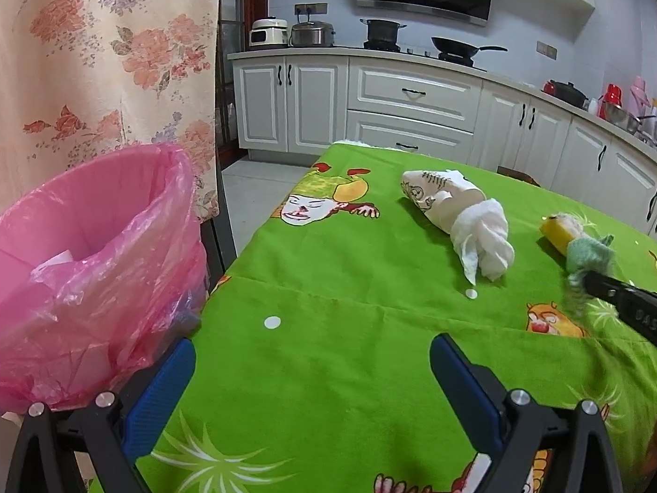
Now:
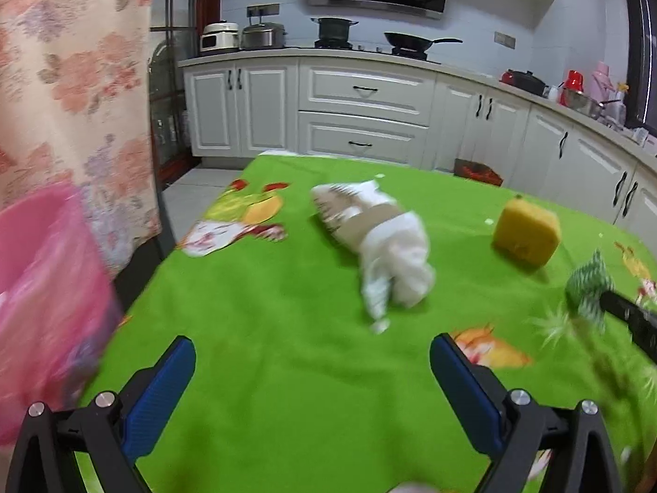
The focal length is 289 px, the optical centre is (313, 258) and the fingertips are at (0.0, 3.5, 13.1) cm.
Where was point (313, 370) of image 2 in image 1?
[423, 327]
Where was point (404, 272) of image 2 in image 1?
[492, 248]
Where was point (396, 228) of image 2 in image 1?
[484, 210]
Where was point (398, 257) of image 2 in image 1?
[488, 234]
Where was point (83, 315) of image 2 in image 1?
[189, 267]
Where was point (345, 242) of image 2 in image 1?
[437, 221]
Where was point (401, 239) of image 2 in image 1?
[488, 219]
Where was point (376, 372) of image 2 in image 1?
[474, 330]
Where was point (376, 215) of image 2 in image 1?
[466, 198]
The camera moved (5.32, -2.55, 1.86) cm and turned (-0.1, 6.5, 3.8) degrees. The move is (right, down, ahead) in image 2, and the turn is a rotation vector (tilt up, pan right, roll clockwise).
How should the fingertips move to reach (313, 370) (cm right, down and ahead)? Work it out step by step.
In image 1: (423, 327)
Lens distortion: too large to triangulate
Depth ≈ 15.8 cm
Right of the camera ≈ 0.0 cm
Down from the camera ≈ 6.5 cm
Offset = (right, down, depth) - fingertips = (0.0, 6.5, 15.8) - (0.0, 3.5, 13.1) = (0.0, 3.0, 2.7) cm
Between the fingers? no
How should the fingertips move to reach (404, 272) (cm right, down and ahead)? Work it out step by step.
In image 1: (492, 248)
Lens distortion: too large to triangulate
Depth ≈ 18.4 cm
Right of the camera ≈ 6.0 cm
Down from the camera ≈ 0.9 cm
Offset = (right, down, depth) - fingertips = (6.0, 0.9, 18.4) - (0.0, 3.5, 13.1) = (6.0, -2.6, 5.3) cm
Between the fingers? no
